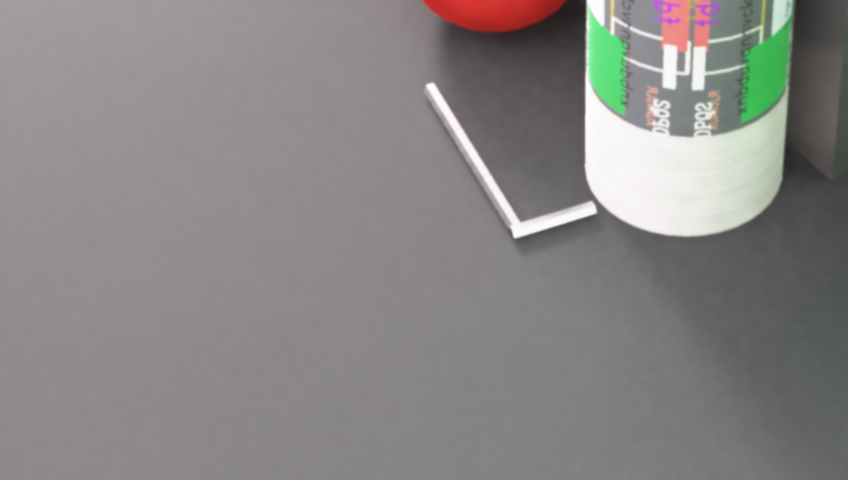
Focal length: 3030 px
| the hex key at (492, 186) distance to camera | 91.8 centimetres |
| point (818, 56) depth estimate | 89.6 centimetres |
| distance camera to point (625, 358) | 87.0 centimetres |
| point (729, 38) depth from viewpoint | 85.2 centimetres |
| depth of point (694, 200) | 89.5 centimetres |
